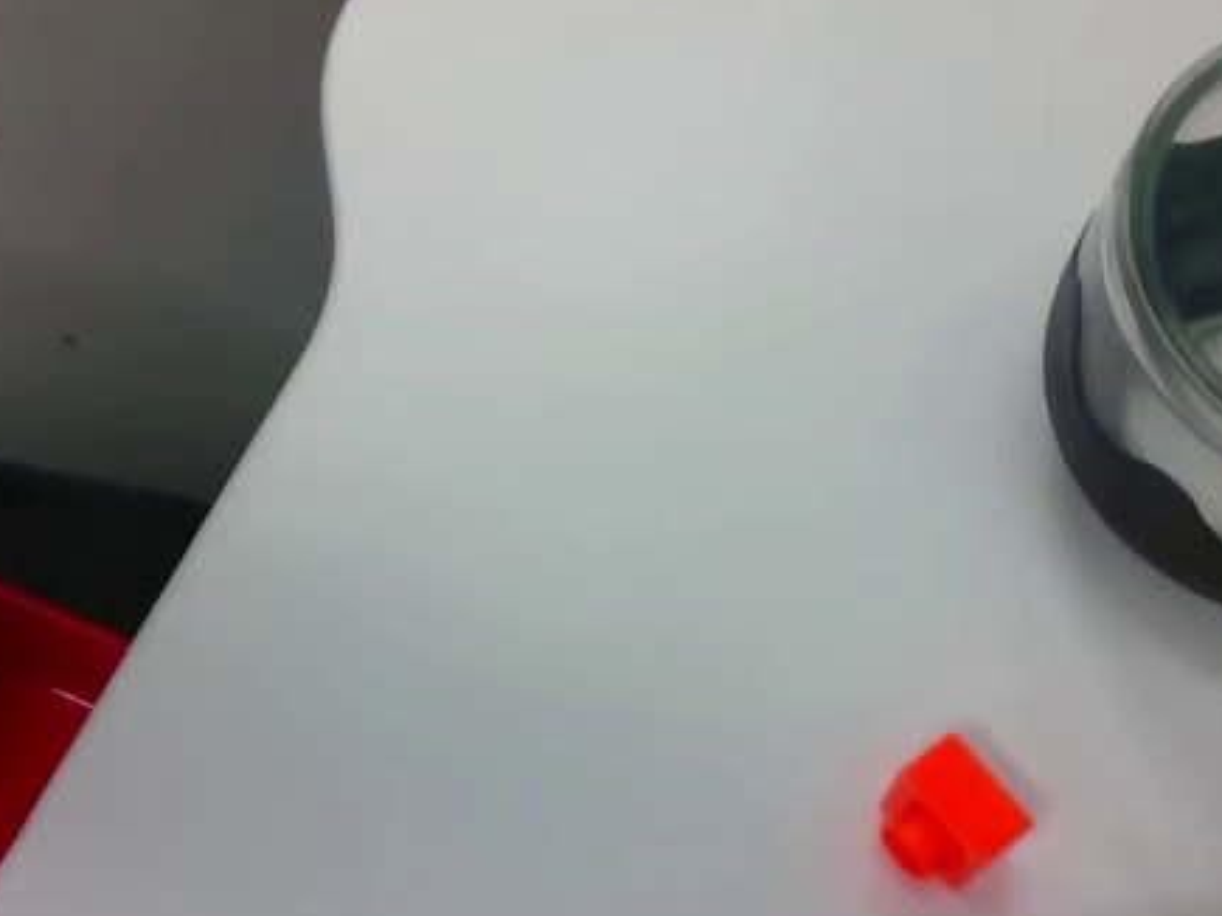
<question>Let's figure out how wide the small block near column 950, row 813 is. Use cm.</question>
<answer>1.8</answer>
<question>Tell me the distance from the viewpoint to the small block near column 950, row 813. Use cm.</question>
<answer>21.3</answer>
